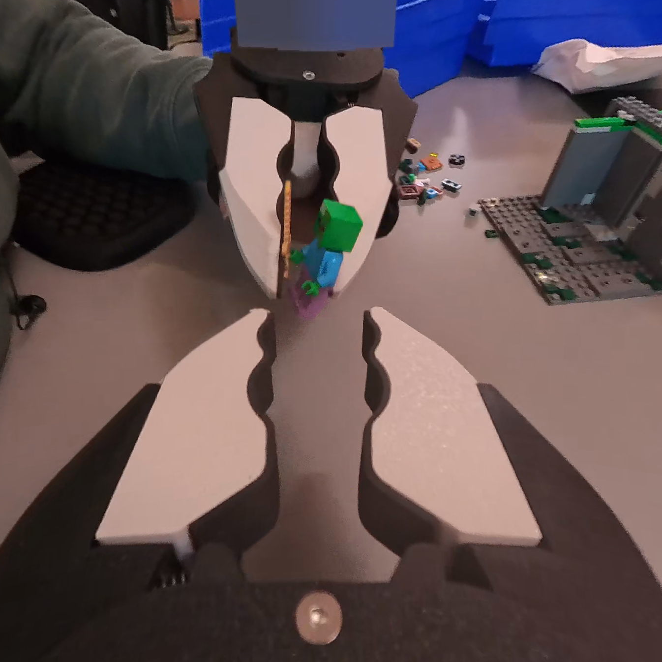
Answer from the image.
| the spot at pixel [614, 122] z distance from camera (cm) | 28.6 |
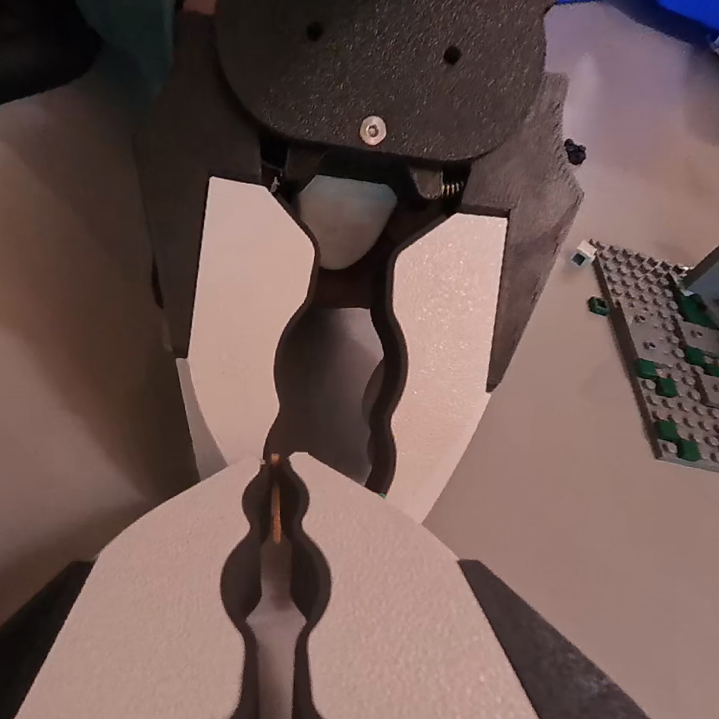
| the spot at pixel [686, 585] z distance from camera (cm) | 22.4 |
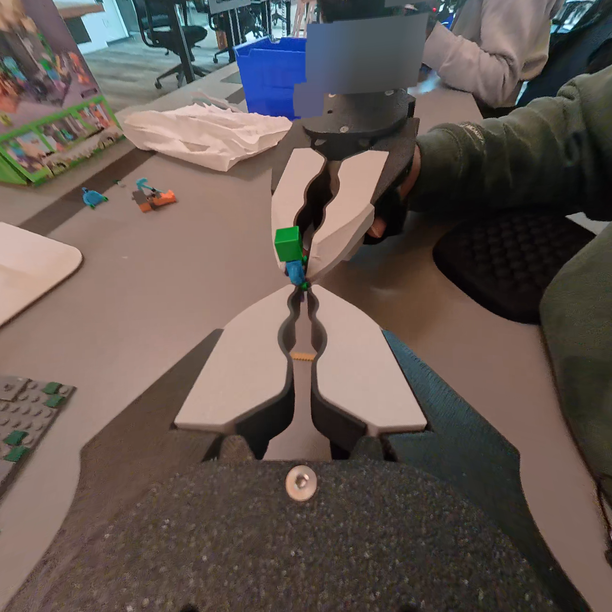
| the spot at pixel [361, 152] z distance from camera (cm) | 16.2 |
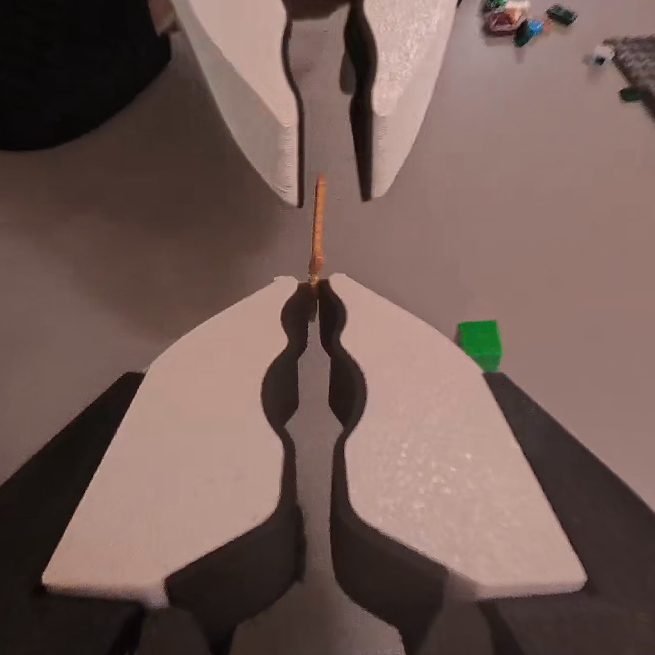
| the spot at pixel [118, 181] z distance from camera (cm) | 25.0 |
